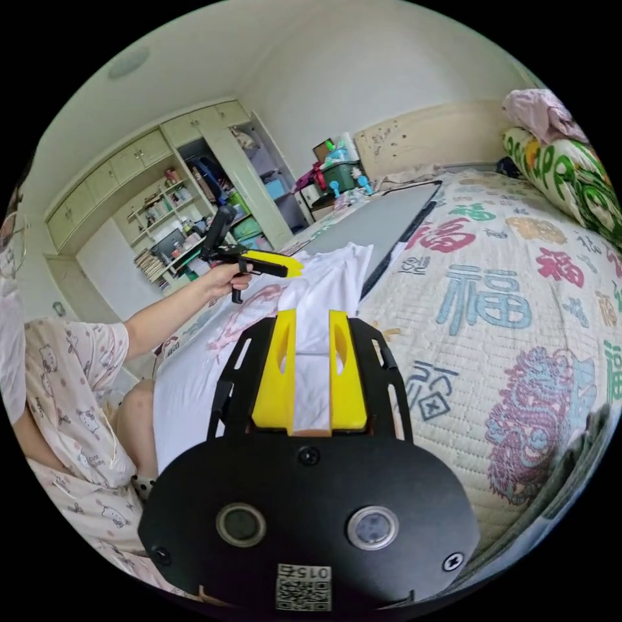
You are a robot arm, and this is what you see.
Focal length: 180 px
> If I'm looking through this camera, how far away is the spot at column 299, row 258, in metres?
About 0.541 metres
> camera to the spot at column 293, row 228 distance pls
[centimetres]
About 262.7 centimetres
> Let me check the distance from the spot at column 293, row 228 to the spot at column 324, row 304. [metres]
About 2.712 metres
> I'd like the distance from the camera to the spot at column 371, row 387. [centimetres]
About 7.0 centimetres
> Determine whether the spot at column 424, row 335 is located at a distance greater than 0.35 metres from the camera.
No
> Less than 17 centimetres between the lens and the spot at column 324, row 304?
No
